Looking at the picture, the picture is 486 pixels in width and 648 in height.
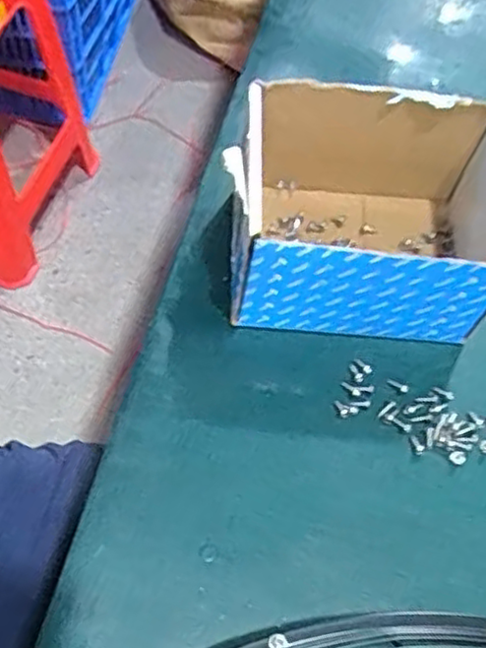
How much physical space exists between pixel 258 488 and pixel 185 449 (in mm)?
42

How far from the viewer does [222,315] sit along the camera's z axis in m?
0.394

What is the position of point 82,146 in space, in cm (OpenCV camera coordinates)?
(-31.5, -33.3, 138.2)

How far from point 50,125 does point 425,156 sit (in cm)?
118.9

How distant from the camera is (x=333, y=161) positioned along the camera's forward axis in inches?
16.82

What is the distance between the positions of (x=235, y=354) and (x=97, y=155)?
43.42 inches

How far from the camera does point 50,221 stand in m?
1.341

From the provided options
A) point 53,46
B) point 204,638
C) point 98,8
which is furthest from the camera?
point 98,8

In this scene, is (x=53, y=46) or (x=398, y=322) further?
(x=53, y=46)

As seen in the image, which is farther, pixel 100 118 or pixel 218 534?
pixel 100 118

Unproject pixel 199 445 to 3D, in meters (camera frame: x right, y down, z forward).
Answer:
(-0.023, 0.063, 0.348)

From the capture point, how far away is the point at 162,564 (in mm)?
313

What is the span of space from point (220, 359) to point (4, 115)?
4.123ft

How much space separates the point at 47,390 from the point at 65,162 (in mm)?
471

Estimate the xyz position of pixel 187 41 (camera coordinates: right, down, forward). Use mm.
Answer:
(-125, -576, 1570)

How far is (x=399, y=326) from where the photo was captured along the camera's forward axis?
15.09 inches

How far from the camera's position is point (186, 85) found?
152.7cm

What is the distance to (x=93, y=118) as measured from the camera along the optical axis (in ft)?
5.073

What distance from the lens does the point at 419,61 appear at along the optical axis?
20.18 inches

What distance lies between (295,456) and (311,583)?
0.066 meters

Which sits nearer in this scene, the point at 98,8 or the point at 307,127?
the point at 307,127

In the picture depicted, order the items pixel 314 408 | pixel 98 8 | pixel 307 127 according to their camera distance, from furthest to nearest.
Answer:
1. pixel 98 8
2. pixel 307 127
3. pixel 314 408

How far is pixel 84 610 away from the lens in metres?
0.297
